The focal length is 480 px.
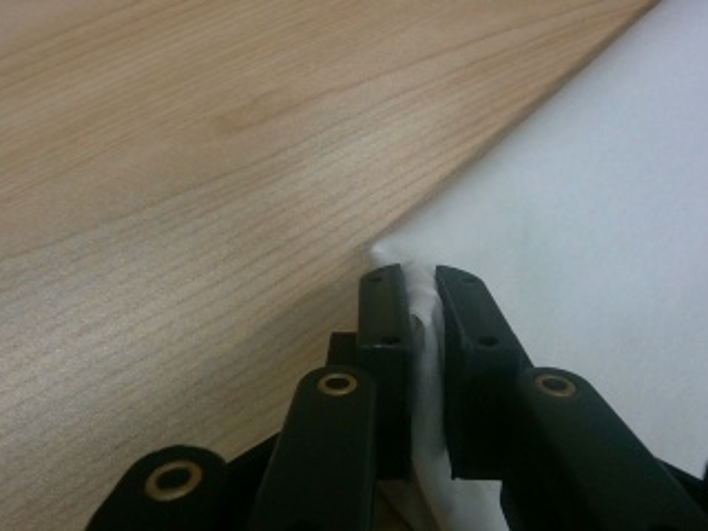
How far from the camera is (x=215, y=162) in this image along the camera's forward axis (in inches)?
4.76

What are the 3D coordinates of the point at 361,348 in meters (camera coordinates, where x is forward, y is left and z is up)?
(0.074, -0.001, -0.013)

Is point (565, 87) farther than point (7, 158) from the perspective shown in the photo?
Yes

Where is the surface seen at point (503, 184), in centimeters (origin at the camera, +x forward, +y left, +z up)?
(11.4, -3.6, 1.9)

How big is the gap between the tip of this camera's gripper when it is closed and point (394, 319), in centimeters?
3.4

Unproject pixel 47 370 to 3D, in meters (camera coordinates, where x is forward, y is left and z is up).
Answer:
(0.099, 0.062, -0.021)

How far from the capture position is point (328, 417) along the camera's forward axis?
0.207 feet

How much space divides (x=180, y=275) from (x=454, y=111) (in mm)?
88

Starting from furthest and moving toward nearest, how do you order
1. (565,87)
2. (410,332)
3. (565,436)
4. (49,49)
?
(565,87) > (49,49) > (410,332) > (565,436)

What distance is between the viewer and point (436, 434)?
0.264 ft

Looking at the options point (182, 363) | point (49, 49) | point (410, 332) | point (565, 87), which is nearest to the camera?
point (410, 332)

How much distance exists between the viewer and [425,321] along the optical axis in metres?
0.085

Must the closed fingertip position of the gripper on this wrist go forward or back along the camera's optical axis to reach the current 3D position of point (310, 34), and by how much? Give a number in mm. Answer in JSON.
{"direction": "forward", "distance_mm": 27}

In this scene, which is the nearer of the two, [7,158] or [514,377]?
[514,377]

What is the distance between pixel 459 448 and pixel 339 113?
0.093 m

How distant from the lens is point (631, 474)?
2.00 inches

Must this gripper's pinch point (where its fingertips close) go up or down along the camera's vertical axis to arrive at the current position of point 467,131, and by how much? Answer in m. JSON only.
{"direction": "up", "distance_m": 0.046}

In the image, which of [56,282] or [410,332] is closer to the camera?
[410,332]

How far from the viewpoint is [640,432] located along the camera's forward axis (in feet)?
0.302

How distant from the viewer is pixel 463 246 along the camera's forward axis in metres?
0.101

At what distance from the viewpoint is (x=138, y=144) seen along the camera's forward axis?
0.119 meters

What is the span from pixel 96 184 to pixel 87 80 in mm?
30

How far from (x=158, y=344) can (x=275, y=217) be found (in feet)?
0.128

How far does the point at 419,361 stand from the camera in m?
0.084

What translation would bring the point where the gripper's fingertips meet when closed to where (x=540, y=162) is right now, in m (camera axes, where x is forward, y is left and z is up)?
(0.007, -0.034, 0.034)

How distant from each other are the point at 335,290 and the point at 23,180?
0.076m
